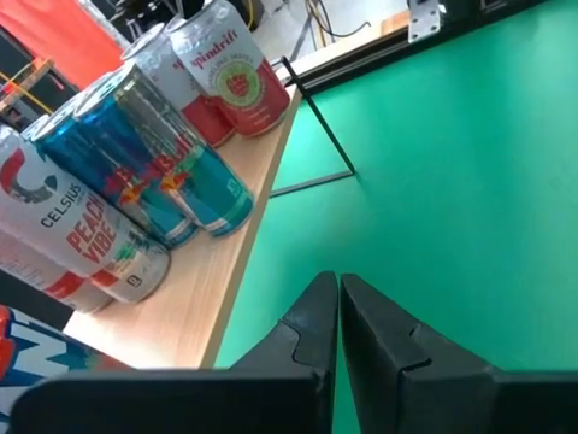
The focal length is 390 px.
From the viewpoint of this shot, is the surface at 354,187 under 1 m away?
yes

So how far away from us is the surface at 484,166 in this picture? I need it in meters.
0.411 m from the camera.

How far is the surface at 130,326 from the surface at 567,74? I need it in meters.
About 0.518 m, straight-line.

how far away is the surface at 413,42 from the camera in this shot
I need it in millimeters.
Its depth is about 611 mm.

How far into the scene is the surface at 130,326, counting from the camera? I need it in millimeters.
It's 314 mm away.

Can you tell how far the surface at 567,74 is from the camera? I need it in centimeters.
Close to 42.6 cm.

